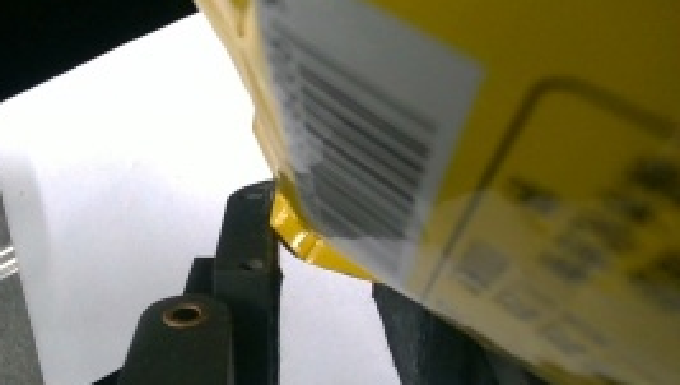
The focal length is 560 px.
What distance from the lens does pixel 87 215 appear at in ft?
0.874

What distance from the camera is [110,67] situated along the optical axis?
351 mm

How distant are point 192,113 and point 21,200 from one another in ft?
0.338

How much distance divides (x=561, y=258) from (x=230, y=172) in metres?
0.234

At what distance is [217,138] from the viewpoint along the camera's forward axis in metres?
0.291

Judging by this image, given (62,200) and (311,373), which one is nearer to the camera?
(311,373)

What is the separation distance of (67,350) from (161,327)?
0.180 m

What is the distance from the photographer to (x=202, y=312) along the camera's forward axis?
0.072m

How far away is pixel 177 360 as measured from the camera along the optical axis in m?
0.062

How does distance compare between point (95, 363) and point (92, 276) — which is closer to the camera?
point (95, 363)

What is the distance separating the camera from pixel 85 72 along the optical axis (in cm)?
35.2

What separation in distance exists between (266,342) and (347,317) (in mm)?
135

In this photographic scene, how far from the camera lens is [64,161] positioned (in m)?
0.296

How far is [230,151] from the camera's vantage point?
0.283 m

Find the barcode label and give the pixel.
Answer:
[357,113]

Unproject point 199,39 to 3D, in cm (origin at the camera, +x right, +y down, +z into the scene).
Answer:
(-9.2, -10.0, 35.7)

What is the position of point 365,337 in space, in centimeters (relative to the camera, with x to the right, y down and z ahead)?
(0.9, 5.4, 20.6)
